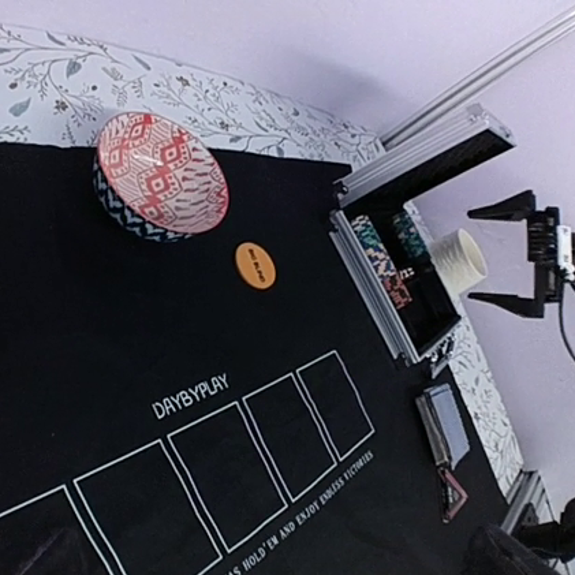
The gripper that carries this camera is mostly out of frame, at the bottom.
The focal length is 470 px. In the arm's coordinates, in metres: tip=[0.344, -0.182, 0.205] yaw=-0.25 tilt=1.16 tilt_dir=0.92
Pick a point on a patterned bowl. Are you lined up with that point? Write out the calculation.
Patterned bowl: at (159, 180)
Going straight down, the gripper lands at: (42, 554)
Offset right in the picture ≈ 0.028 m
Offset up in the picture ≈ 0.302 m
Picture right, in the arm's axes = (cos(yaw), sin(yaw)) = (cos(-0.25), sin(-0.25)) = (0.969, -0.247)
Picture up, in the arm's axes = (-sin(yaw), cos(yaw)) = (0.247, 0.969)
Move = offset right × picture right + offset up × picture up = 0.028 × (0.969, -0.247) + 0.302 × (0.247, 0.969) = (0.102, 0.286) m
Target = tip + move = (0.344, -0.182) + (0.102, 0.286) = (0.446, 0.104) m
Distance to move = √(0.102² + 0.286²) = 0.304 m
Lined up (within 0.02 m)? 0.304 ≥ 0.02, so no
